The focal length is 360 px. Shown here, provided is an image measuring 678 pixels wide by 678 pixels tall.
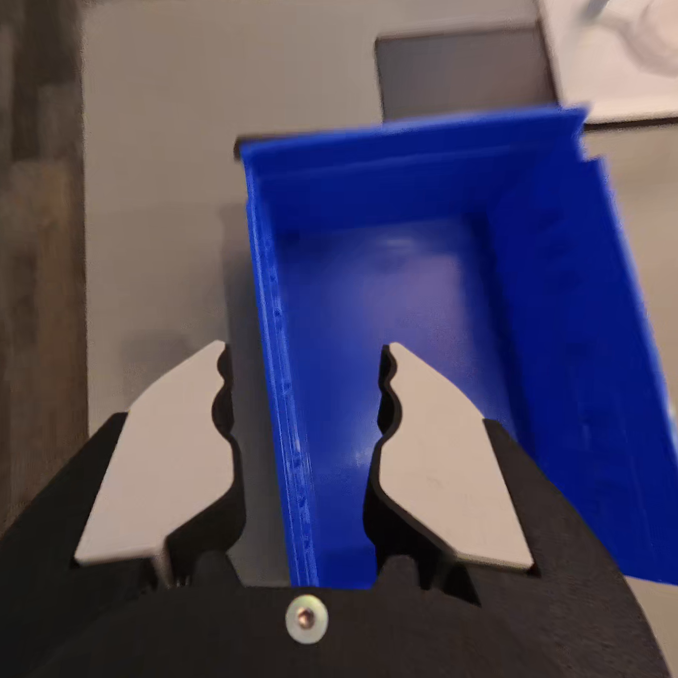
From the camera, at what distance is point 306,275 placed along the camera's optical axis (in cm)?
30.9

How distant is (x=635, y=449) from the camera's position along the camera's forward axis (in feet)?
0.728

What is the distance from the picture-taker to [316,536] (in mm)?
267

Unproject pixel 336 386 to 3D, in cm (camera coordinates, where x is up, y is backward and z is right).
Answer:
(-4.0, -29.3, -0.4)

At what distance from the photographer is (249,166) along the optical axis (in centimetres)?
22.1

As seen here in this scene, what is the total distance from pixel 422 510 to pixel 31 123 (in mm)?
1588

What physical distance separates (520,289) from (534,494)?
0.260m

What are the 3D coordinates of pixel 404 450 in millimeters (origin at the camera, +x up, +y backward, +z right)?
(-26, -82, 15)

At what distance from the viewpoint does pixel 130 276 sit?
0.974ft

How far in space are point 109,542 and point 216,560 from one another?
0.019 metres

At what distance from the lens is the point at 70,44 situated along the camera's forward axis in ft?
3.843

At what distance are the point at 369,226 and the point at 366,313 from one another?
0.075 m

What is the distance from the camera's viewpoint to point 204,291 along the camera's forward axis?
11.83 inches

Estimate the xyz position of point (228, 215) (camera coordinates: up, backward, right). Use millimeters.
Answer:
(107, -316, -99)

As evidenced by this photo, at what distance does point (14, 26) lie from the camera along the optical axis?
116.9 centimetres

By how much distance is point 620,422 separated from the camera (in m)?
0.230

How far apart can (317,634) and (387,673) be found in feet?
0.033
